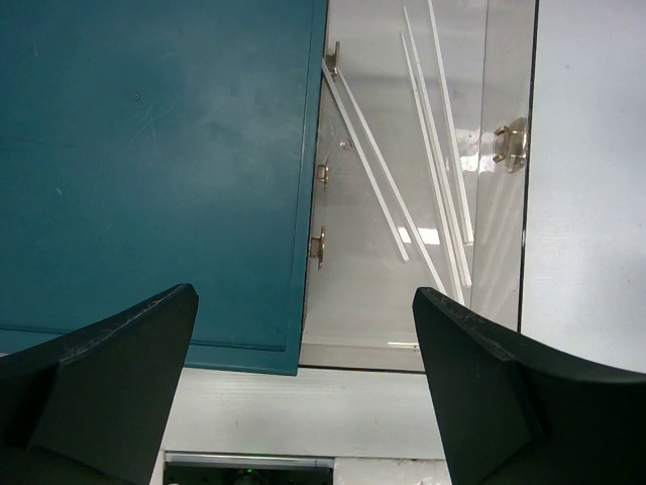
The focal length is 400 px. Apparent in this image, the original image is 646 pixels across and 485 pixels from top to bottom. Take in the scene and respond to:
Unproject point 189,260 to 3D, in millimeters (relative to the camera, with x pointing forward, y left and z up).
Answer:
(244, 80, -7)

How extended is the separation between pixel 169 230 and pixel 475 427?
8.12 inches

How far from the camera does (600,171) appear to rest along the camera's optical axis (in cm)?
47.6

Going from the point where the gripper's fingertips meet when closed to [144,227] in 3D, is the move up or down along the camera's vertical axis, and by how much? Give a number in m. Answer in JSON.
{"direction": "up", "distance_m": 0.030}

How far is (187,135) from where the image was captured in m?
0.245

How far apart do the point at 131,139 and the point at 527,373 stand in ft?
0.818

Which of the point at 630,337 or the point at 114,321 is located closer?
the point at 114,321

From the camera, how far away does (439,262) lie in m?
0.474

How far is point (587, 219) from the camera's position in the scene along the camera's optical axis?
0.474 m

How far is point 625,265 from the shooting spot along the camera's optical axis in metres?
0.473

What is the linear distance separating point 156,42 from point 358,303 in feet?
1.095

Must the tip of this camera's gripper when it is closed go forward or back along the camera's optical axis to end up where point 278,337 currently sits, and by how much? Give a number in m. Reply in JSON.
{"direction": "forward", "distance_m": 0.092}

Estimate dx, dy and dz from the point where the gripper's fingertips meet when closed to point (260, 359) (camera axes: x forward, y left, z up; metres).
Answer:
(0.091, 0.030, -0.050)

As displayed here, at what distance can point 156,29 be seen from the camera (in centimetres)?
24.6

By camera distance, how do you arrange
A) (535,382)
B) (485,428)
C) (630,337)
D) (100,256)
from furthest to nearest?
1. (630,337)
2. (100,256)
3. (485,428)
4. (535,382)

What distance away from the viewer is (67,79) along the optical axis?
244 mm

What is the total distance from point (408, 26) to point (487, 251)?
0.950 feet

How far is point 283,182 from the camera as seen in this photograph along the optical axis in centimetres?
24.4

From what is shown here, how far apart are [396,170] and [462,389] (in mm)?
401

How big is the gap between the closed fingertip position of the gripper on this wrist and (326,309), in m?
0.327

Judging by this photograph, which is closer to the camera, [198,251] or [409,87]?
[198,251]

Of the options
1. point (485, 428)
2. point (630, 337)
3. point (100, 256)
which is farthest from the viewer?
point (630, 337)

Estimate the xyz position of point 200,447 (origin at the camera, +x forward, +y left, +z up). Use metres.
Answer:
(0.468, 0.142, -0.237)

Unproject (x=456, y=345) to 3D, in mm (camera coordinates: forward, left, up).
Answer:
(106, -37, -26)

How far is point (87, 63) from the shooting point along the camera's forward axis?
0.803 ft

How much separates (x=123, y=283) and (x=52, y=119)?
0.366 feet
